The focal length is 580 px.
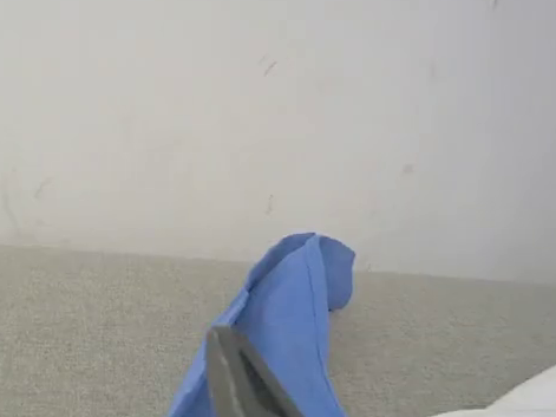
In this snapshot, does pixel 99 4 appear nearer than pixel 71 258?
No

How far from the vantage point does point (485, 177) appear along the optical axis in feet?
2.13

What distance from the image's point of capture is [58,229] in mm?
571

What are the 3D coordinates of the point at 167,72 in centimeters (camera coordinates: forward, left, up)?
(53.0, 9.9, 12.2)

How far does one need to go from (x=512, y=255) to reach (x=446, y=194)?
0.379 feet

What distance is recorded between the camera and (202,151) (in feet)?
1.87

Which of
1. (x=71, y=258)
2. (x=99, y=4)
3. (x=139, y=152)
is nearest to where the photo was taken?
(x=71, y=258)

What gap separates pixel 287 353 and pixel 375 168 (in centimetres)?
35.4

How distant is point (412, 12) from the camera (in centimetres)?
55.8

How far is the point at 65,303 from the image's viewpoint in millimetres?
343

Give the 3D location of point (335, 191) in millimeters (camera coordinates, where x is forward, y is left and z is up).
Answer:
(621, -53, 15)

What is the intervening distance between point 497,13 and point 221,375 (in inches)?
21.72

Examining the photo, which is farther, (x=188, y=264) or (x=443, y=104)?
(x=443, y=104)

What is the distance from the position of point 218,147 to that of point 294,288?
270mm

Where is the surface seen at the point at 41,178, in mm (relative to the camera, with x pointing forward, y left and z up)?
(544, 228, 31)

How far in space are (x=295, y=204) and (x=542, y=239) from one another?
267 millimetres

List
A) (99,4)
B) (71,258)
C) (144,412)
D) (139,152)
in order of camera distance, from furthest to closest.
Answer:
1. (139,152)
2. (99,4)
3. (71,258)
4. (144,412)

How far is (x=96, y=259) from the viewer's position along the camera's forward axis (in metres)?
0.41

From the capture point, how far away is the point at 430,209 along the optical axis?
25.77 inches

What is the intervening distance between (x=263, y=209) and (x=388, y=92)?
0.15 metres

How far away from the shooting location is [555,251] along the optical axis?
711mm

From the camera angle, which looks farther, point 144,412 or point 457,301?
point 457,301

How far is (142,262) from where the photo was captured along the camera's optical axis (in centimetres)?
42.6
